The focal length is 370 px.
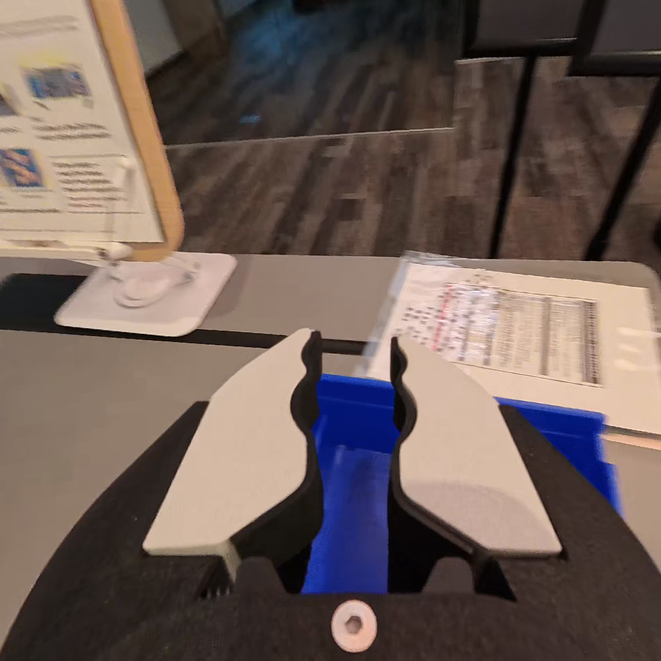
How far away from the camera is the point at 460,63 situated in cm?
329.5

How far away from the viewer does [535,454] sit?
74mm

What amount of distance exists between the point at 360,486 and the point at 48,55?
1.417ft

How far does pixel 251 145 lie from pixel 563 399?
2.93 metres

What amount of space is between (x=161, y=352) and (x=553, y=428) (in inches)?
17.42

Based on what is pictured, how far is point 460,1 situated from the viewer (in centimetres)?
450.8

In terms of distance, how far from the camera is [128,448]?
1.303 ft

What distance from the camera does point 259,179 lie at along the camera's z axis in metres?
2.45

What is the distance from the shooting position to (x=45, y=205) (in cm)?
40.2

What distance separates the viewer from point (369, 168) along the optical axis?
2295mm

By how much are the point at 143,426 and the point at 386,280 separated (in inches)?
13.37

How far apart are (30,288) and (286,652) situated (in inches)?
29.83

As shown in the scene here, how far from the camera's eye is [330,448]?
34.4 cm

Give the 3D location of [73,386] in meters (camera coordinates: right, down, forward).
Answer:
(-0.309, 0.073, 0.473)

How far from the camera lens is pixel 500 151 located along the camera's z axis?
217.6 centimetres

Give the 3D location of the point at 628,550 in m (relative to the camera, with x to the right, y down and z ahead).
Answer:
(0.050, 0.037, 0.055)

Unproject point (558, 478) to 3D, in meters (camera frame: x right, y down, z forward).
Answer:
(0.046, 0.030, 0.068)

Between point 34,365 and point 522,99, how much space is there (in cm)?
96.4
